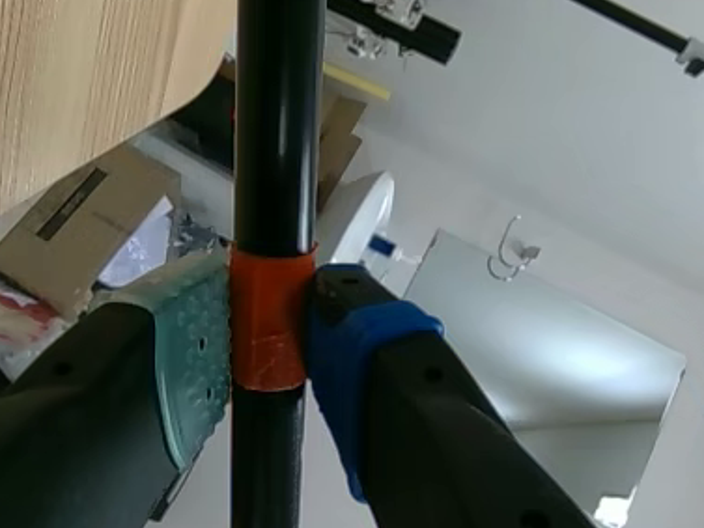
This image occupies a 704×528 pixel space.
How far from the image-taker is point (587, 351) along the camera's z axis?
2407 mm

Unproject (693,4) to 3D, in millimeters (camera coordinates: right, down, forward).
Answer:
(673, -512, 1441)

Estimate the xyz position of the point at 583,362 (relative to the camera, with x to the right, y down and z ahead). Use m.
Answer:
(0.756, 0.324, 2.401)

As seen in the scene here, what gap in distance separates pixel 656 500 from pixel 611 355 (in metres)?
0.47

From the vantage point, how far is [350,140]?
2.45m

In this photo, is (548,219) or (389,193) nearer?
(389,193)

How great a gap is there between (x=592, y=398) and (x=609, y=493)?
299mm

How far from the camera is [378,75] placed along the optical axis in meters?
2.24

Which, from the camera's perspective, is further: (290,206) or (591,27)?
(591,27)

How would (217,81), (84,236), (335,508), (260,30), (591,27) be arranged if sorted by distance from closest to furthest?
(260,30) → (591,27) → (84,236) → (217,81) → (335,508)

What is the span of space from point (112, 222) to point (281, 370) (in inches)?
73.29

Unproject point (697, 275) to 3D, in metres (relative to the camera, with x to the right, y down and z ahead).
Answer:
(1.092, 0.035, 2.321)

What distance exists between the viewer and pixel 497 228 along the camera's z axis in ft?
8.16

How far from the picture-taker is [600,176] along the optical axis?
2119 mm

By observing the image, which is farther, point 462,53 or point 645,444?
point 645,444

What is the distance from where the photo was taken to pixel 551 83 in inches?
73.66

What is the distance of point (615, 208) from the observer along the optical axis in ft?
7.33

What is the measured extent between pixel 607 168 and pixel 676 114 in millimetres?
350

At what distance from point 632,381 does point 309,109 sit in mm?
2488

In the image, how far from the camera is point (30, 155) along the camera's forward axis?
1.049 feet

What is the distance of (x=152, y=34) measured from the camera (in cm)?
37.0

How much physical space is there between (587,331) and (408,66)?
3.428 ft

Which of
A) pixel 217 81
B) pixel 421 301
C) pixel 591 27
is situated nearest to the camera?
pixel 591 27
